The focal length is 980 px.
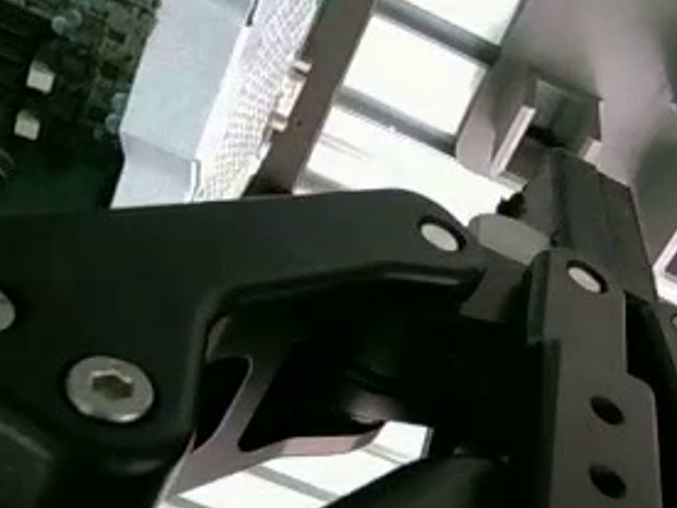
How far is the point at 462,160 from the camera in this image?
374 mm

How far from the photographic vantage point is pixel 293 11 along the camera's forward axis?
9.95 inches

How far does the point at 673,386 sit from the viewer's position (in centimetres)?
11.1

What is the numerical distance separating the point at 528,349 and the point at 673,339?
0.027m

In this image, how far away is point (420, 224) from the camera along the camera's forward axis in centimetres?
12.0

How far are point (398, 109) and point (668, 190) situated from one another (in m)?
0.106

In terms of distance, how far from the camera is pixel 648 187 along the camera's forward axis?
1.195ft

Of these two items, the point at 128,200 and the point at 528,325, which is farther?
the point at 128,200

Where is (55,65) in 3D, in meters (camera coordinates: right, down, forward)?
(-0.096, -0.065, 0.357)

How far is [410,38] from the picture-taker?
35.8 centimetres

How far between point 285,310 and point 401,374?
0.061ft

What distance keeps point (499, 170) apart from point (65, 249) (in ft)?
0.827

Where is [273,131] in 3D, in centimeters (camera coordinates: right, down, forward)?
(-2.2, -4.4, 36.2)

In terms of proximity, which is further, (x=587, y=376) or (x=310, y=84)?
(x=310, y=84)

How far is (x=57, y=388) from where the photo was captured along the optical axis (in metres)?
0.078

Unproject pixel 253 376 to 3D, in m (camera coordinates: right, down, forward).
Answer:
(-0.008, 0.013, 0.104)

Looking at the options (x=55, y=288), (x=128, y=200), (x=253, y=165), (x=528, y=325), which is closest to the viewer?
(x=55, y=288)

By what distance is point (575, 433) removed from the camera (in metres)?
0.088

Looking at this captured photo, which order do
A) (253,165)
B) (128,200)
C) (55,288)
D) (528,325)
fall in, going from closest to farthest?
1. (55,288)
2. (528,325)
3. (128,200)
4. (253,165)

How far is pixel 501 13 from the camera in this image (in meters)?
0.347

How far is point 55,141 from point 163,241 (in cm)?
29.3

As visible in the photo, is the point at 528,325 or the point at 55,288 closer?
the point at 55,288

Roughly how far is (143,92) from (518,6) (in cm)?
18.6
